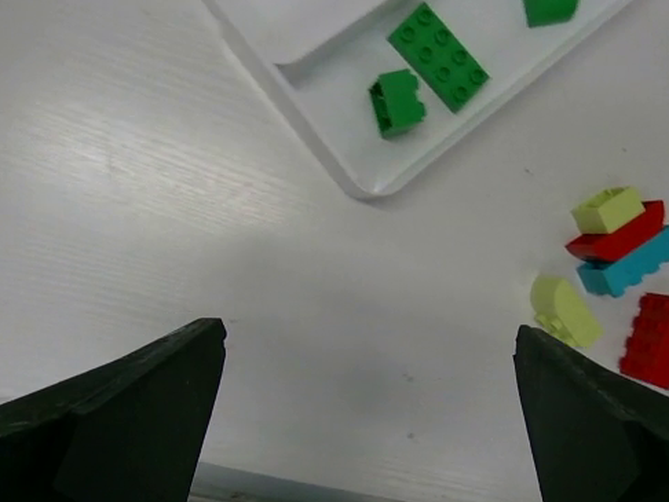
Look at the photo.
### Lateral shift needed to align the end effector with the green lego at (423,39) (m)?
0.026 metres right

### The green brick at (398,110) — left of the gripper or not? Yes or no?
No

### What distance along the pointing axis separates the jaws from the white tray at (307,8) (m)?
0.244 metres

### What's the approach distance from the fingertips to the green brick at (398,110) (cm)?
18.6 centimetres

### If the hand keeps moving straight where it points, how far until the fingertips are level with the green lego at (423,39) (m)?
0.241 metres

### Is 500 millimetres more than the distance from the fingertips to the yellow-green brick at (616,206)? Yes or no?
Yes

